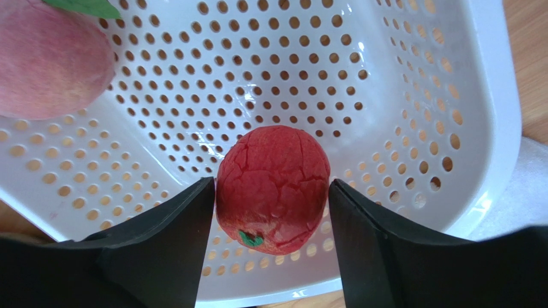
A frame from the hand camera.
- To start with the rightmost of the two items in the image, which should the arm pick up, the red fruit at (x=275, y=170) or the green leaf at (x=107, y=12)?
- The red fruit.
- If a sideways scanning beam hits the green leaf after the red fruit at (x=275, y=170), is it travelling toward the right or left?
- Left.
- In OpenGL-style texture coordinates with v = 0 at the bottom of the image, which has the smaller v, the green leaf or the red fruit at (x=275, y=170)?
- The red fruit.
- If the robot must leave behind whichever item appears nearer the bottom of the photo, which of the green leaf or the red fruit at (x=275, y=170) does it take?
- The green leaf.
